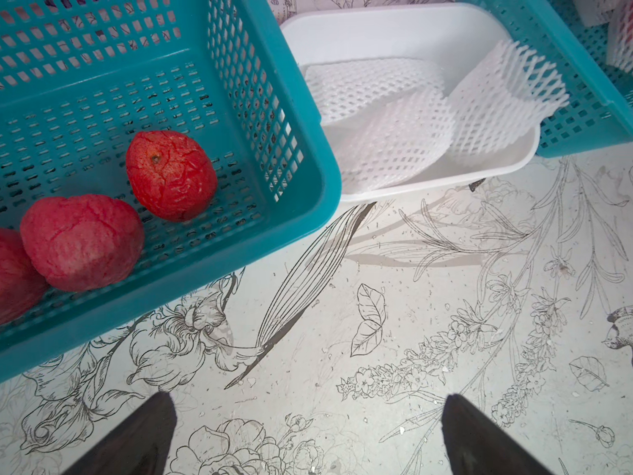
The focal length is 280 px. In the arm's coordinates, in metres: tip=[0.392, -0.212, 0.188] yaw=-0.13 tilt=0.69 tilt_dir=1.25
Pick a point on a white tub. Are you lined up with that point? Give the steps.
White tub: pixel (401, 31)
Going straight down, the gripper lands at: (281, 349)
Gap right in the picture ≈ 0.114 m
Gap up in the picture ≈ 0.294 m
Picture right, in the arm's axes = (cos(yaw), sin(yaw)) = (cos(-0.13), sin(-0.13)) = (0.992, -0.130)
Picture up, in the arm's axes = (-sin(yaw), cos(yaw)) = (0.130, 0.992)
Move = gap right * picture right + gap up * picture up = 0.114 * (0.992, -0.130) + 0.294 * (0.130, 0.992) = (0.151, 0.277) m
Goal = tip + move = (0.392, -0.212) + (0.151, 0.277) = (0.543, 0.065) m
Distance to move = sqrt(0.151^2 + 0.277^2) = 0.315 m
Lined up (within 0.02 m)? 0.315 >= 0.02, so no
